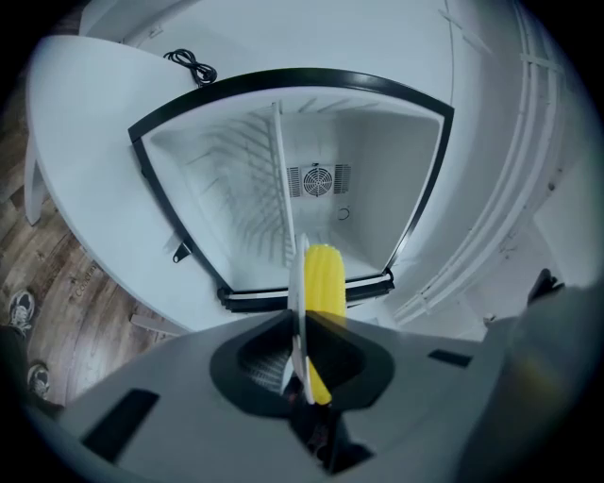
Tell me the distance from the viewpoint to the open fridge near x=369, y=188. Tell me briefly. Maybe 35.4 cm.
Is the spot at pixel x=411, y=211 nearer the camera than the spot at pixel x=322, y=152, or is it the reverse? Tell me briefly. The spot at pixel x=411, y=211, I think.
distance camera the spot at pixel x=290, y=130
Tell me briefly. Approximately 28.5 cm.
